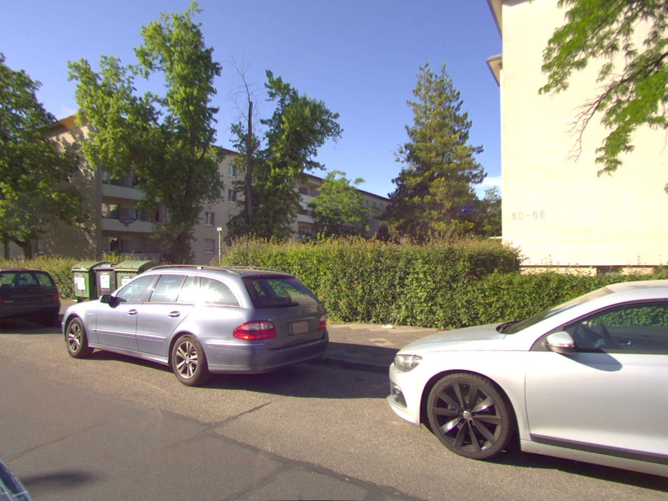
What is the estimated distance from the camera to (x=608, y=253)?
15502mm

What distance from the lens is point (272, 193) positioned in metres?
28.1

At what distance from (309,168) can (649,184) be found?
18.5 metres

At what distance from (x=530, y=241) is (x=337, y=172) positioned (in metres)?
22.4

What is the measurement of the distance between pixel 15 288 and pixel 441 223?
22.2m

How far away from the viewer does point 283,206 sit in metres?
28.7

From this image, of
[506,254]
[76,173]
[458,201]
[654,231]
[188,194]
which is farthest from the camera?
[76,173]

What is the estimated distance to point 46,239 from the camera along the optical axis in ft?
119

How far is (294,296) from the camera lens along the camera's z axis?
539 centimetres

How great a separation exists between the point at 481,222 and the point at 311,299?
1031 inches

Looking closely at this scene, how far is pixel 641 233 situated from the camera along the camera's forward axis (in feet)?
49.3

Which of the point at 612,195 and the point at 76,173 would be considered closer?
the point at 612,195

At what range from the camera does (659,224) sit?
14.8 meters

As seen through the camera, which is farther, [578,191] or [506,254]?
[578,191]

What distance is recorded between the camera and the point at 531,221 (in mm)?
16752

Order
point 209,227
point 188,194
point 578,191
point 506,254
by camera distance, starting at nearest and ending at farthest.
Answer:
point 506,254 → point 578,191 → point 188,194 → point 209,227

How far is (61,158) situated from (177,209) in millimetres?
9066

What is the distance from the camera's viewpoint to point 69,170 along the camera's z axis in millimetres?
31492

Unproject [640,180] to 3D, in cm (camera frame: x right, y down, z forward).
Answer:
(1073, -240, 1506)

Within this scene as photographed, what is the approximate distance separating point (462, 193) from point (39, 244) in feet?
121

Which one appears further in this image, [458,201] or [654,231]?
[458,201]

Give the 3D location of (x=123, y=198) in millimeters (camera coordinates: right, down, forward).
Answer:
(-17938, -4277, 34718)

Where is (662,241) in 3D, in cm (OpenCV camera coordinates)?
(1124, -30, 1474)
